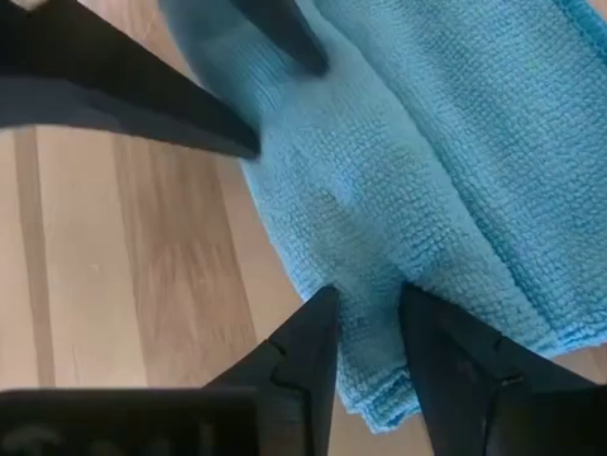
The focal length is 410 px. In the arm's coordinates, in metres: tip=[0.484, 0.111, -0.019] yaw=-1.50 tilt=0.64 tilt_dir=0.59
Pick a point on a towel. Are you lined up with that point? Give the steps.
Towel: at (362, 272)
Where the gripper would land, going straight down: (370, 300)
Offset right in the image ≈ -0.001 m
Offset up in the image ≈ 0.007 m
Image right, in the arm's axes = (cos(yaw), sin(yaw)) = (cos(-1.50), sin(-1.50)) = (0.071, -0.997)
Image up, in the arm's axes = (-sin(yaw), cos(yaw)) = (0.997, 0.071)
Move = offset right * image right + offset up * image up = -0.001 * (0.071, -0.997) + 0.007 * (0.997, 0.071) = (0.007, 0.001) m
Goal = tip + move = (0.484, 0.111) + (0.007, 0.001) = (0.491, 0.112) m
Distance to move = sqrt(0.007^2 + 0.001^2) = 0.007 m
Lined up (within 0.02 m)? 0.007 < 0.02, so yes
